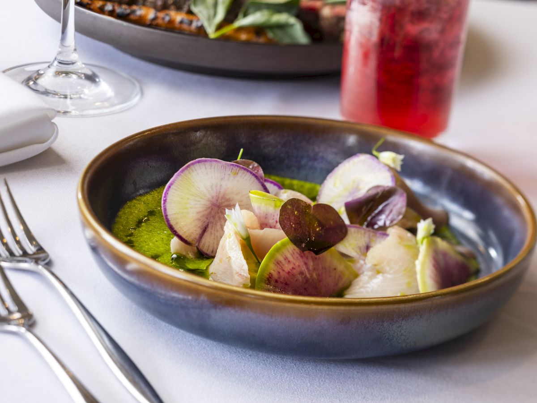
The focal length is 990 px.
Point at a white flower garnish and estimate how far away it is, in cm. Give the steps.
Location: (240, 226)
Edge pixels: (231, 209), (258, 263)
Apparent size = √((258 − 231)² + (263 − 209)²) = 60 px
True size ≈ 2.4 cm
Distance from the camera = focal length × true size ÷ apparent size = 990 × 2.4 ÷ 60 = 39.6 cm
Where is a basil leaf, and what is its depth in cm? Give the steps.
Location: (271, 22)
Edge pixels: (209, 35), (307, 34)
Apparent size = √((307 − 209)² + (35 − 34)²) = 98 px
True size ≈ 6.6 cm
Distance from the camera = focal length × true size ÷ apparent size = 990 × 6.6 ÷ 98 = 66.7 cm
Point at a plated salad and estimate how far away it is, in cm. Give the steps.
Location: (300, 229)
Edge pixels: (118, 215), (472, 253)
Apparent size = √((472 − 118)² + (253 − 215)²) = 356 px
True size ≈ 15.1 cm
Distance from the camera = focal length × true size ÷ apparent size = 990 × 15.1 ÷ 356 = 42.0 cm
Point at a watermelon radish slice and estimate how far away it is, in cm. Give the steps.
Location: (206, 199)
Edge pixels: (172, 233), (240, 165)
Apparent size = √((240 − 172)² + (233 − 165)²) = 96 px
True size ≈ 4.0 cm
Distance from the camera = focal length × true size ÷ apparent size = 990 × 4.0 ÷ 96 = 41.2 cm
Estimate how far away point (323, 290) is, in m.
0.409
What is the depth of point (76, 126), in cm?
45.6
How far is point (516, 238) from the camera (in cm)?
48.6
